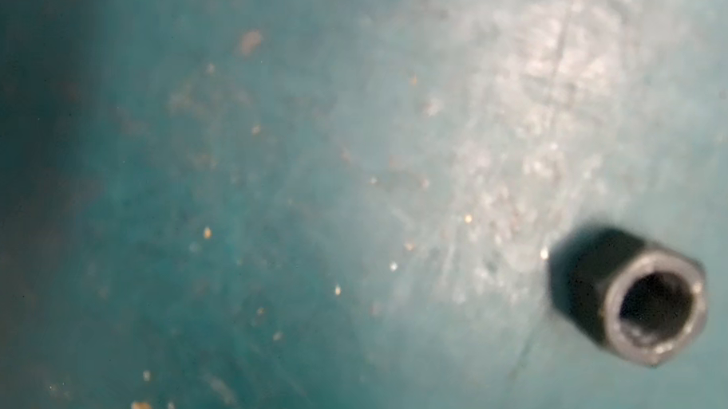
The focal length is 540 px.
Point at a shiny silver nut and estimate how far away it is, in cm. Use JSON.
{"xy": [638, 286], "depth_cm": 9.0}
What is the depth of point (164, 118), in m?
0.081
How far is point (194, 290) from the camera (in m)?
0.087
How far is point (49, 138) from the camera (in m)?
0.081
